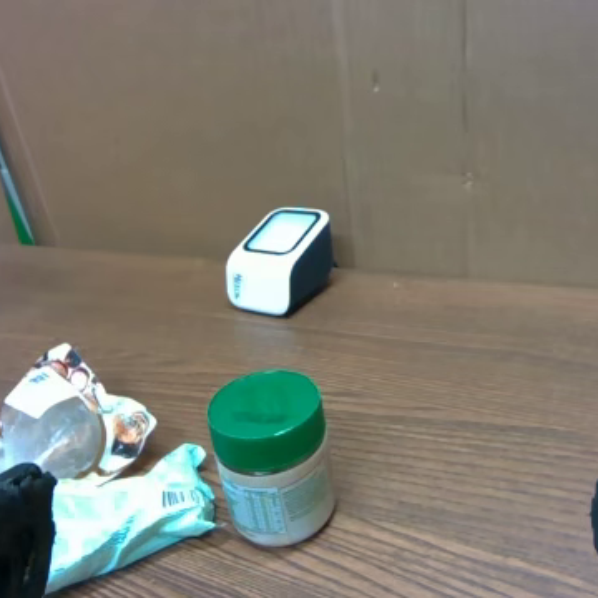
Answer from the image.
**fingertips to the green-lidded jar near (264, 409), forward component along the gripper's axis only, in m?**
About 0.178 meters.

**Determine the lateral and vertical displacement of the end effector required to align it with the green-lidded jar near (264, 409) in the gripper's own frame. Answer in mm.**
Left by 41 millimeters and down by 113 millimeters.

